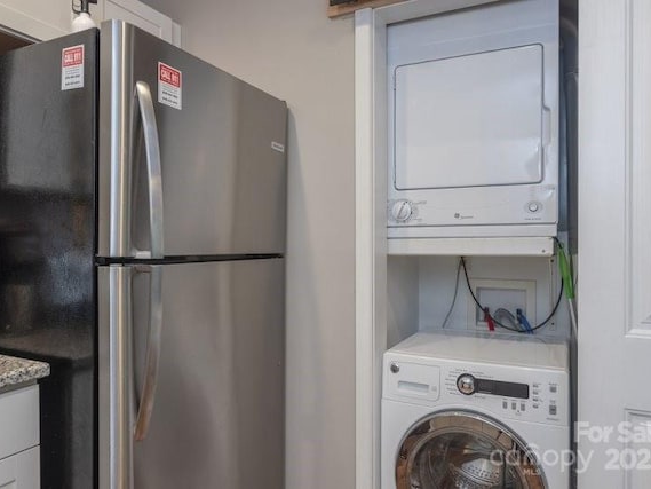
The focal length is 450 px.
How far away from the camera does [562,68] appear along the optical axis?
1777 mm

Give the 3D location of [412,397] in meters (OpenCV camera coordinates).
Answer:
(0.29, 0.52, 1.53)

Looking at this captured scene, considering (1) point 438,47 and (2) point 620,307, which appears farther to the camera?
(1) point 438,47

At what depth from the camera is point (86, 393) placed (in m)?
1.12

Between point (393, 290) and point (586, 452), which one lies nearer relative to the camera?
point (586, 452)

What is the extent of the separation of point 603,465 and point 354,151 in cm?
123

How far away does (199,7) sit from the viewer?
191 centimetres

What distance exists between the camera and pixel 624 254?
1.25 metres

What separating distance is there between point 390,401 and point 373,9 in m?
1.36

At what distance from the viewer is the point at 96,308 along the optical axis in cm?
111

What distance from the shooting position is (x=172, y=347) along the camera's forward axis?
1205 millimetres

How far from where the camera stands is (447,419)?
1465 millimetres

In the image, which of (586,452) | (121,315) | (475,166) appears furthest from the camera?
(475,166)

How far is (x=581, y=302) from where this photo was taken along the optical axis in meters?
1.31

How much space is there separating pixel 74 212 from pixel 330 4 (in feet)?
3.72

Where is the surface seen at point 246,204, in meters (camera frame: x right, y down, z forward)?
(-0.26, -0.13, 1.50)

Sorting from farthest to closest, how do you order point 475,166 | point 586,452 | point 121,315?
point 475,166, point 586,452, point 121,315

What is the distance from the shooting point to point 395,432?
154 centimetres

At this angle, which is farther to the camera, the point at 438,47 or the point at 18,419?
the point at 438,47

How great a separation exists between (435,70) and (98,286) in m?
1.30

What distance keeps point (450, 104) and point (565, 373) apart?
0.95 meters

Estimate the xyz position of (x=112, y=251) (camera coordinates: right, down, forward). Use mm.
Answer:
(-508, 16, 1085)

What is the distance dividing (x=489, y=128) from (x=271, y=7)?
96cm
